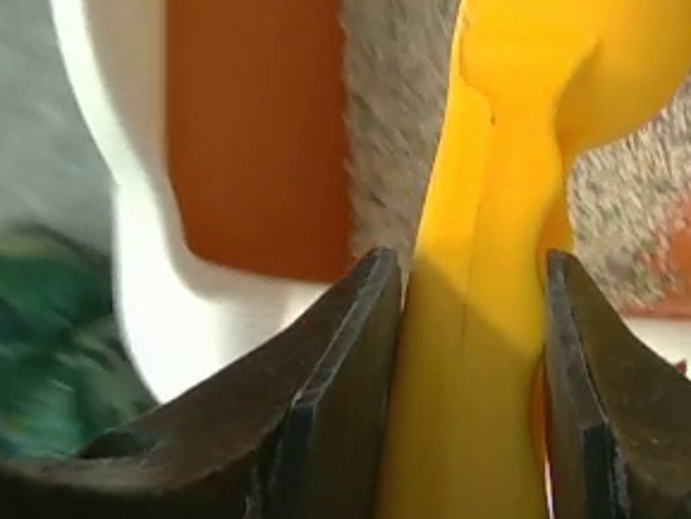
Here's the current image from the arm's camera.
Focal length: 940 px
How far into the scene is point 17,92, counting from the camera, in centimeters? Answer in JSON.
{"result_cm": 52}

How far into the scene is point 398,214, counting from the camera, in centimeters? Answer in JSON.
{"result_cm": 39}

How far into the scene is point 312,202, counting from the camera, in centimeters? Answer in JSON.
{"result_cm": 37}

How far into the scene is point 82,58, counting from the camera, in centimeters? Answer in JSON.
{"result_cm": 28}

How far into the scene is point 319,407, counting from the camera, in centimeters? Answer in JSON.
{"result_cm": 9}

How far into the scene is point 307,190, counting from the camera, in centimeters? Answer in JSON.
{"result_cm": 37}

